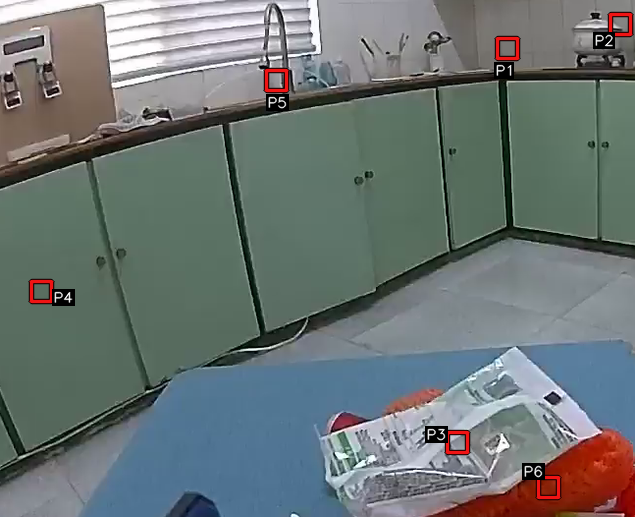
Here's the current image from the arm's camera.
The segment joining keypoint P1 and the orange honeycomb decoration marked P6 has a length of 10 ft.
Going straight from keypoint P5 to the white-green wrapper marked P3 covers 7 ft.
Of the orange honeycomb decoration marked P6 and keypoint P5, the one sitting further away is keypoint P5.
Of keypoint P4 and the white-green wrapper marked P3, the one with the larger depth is keypoint P4.
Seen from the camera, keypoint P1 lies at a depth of 10 ft.
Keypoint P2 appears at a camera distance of 8 ft.
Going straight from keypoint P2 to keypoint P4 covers 9 ft.
